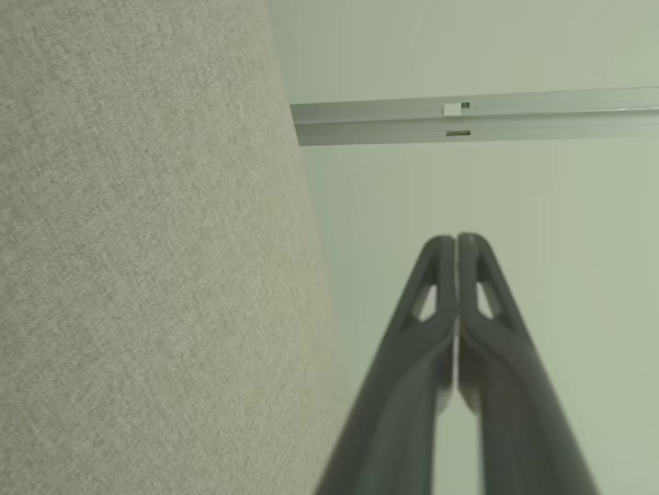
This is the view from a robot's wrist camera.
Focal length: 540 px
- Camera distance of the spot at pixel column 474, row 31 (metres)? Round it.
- 0.64 metres
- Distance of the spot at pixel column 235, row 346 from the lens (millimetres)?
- 327 millimetres
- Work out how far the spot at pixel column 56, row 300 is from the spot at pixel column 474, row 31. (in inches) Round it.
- 23 inches
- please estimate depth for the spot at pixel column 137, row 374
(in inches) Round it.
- 10 inches
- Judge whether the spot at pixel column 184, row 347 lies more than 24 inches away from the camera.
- No
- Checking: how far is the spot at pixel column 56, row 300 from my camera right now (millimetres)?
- 205 millimetres
